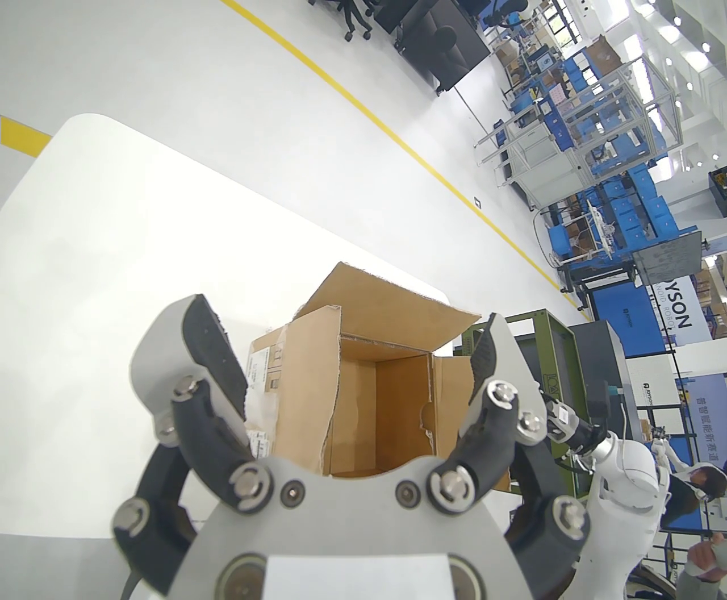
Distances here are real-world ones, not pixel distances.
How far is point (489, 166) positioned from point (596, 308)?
3.70m

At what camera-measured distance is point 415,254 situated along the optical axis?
1980mm

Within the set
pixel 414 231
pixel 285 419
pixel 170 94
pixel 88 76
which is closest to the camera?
pixel 285 419

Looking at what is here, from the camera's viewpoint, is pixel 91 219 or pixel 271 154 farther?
pixel 271 154

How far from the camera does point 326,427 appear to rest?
0.776ft

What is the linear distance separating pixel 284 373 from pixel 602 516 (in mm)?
619

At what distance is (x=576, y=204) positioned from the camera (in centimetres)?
439.7

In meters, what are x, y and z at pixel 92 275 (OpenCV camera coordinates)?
(-0.371, -0.038, 0.366)

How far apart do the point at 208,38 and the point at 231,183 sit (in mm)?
1457

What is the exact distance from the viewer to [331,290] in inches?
13.10

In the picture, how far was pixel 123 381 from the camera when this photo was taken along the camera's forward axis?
0.36 meters

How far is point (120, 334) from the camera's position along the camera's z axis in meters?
0.37

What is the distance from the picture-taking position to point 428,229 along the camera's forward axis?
2.19 meters

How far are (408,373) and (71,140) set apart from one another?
710 millimetres

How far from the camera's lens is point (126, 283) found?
15.39 inches

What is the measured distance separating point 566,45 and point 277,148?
7.64m

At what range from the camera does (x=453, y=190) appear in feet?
8.74

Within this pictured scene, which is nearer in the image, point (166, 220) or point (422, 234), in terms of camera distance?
point (166, 220)

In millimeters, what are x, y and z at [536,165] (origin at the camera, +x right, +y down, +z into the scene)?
(2470, -1849, 3533)

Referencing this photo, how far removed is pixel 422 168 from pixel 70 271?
2537 mm

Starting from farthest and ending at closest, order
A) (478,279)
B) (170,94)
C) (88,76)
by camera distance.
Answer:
1. (478,279)
2. (170,94)
3. (88,76)

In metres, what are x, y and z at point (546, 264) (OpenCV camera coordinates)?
(3.014, -0.597, 4.148)
